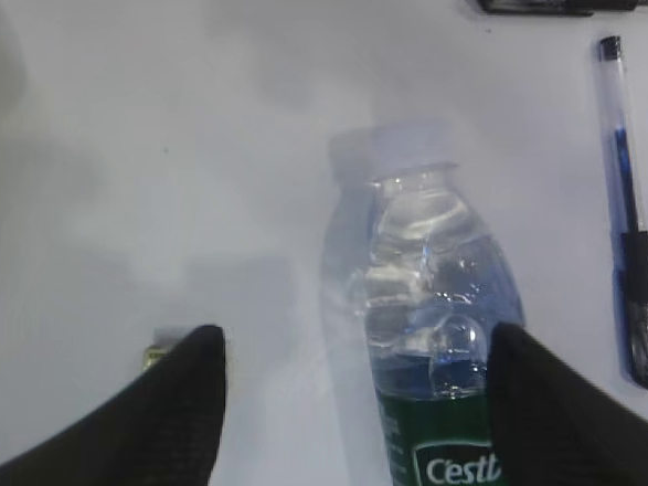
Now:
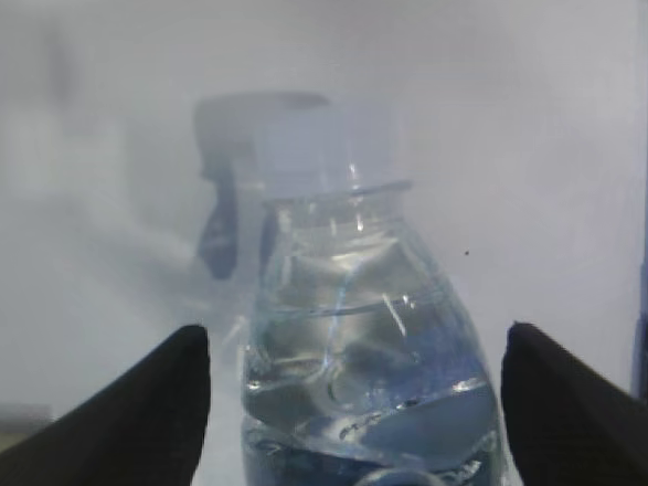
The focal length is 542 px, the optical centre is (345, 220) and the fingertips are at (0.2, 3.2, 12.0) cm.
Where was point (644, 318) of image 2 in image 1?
[616, 268]
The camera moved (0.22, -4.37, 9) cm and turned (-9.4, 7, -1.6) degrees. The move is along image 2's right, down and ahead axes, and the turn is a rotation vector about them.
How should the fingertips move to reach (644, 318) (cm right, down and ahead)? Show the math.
In image 1: (616, 268)
Lens distortion: small
Corrected for the turn = (616, 268) rotated by (9.4, -7, 1.6) degrees = (537, 185)
Parallax in y = 185 - 318 = -133 px
Pixels from centre = 185 - 220 = -35 px
Depth = (focal length * move down - pixels from centre * move ahead) / parallax = (542 * (-4.37) - (-35) * 9) / (-133) = (-2368.54 - (-315)) / (-133) = -2053.54 / (-133) = 15.4 cm
Right of the camera = (x - centre x) * depth / focal length = (644 - 345) * 15.4 / 542 = 8.5 cm
Down from the camera = (y - centre y) * depth / focal length = (318 - 220) * 15.4 / 542 = 2.8 cm
From the fingertips = (right, down, depth) - fingertips = (8.5, 2.8, 15.4) - (0.2, 3.2, 12.0) = (8.3, -0.4, 3.4) cm
Between the fingers? no
